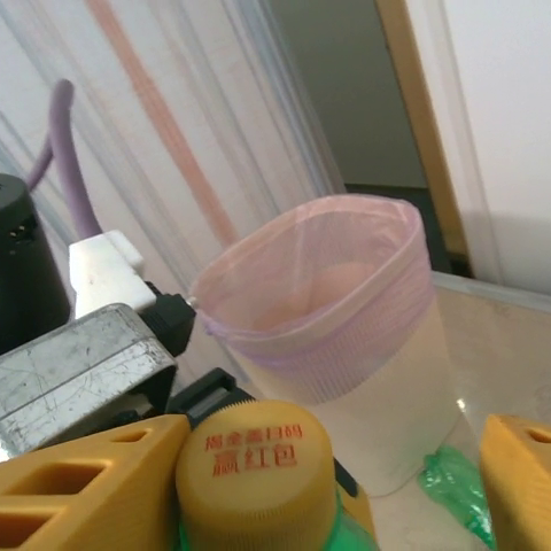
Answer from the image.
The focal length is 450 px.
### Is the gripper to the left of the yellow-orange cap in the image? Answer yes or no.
No

